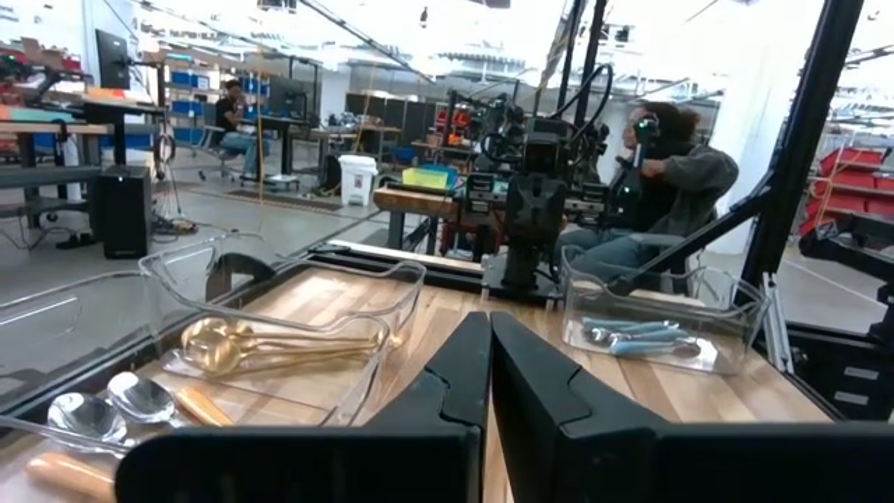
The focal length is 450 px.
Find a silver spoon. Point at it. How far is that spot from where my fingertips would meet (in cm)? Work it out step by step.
Where the fingertips would meet: at (491, 334), depth ≈ 11.0 cm
Silver spoon: at (141, 398), depth ≈ 36.9 cm
Forward = object depth − fingertip depth = 36.9 − 11.0 = 25.9 cm
Right of the fingertips ≈ -26.4 cm
Down from the fingertips ≈ 9.9 cm
Straight-line distance = √(forward² + right² + down²) = √(25.9² + (-26.4)² + 9.9²) = 38.3 cm
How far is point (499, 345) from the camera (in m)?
0.087
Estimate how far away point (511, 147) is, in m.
0.674
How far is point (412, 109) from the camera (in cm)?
520.8
